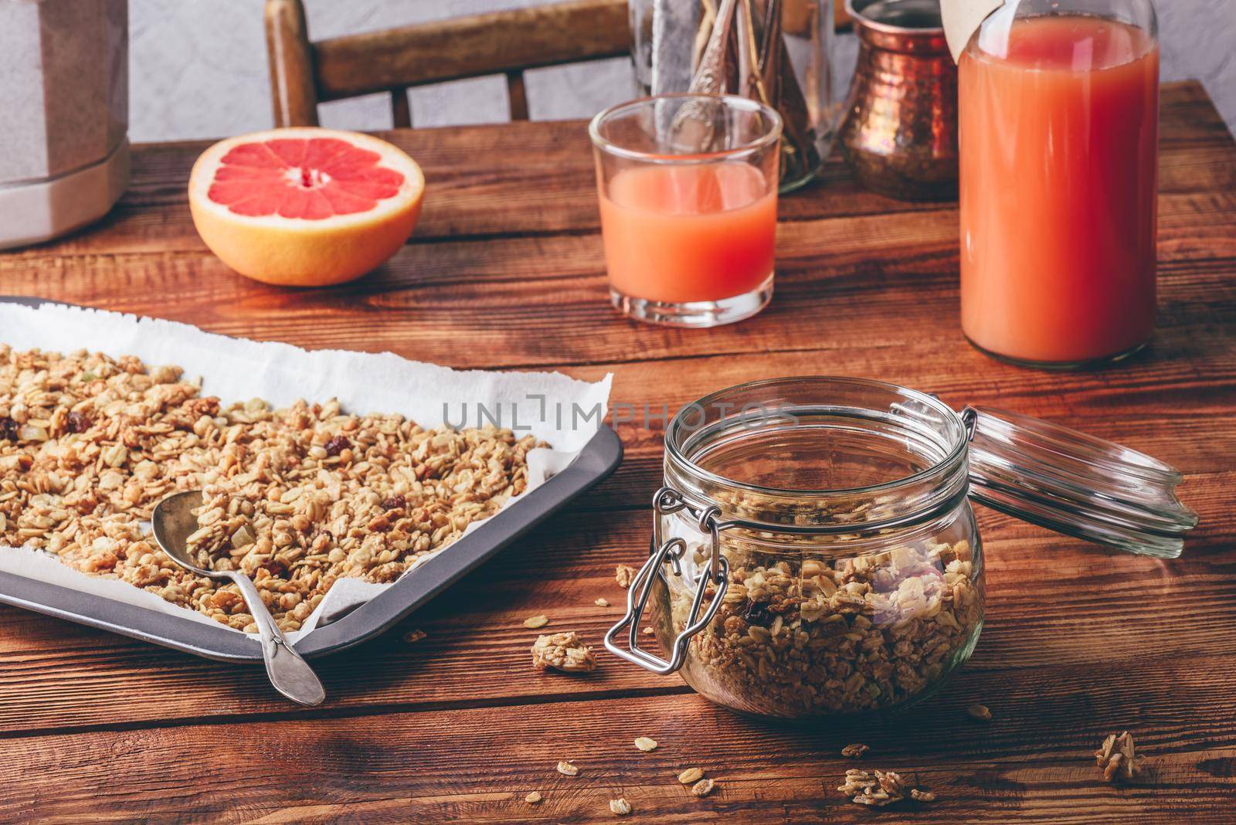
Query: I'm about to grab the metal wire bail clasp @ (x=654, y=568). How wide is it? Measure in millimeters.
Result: 28 millimetres
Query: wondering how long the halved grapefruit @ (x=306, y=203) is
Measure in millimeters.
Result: 111 millimetres
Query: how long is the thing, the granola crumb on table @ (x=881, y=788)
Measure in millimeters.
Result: 30 millimetres
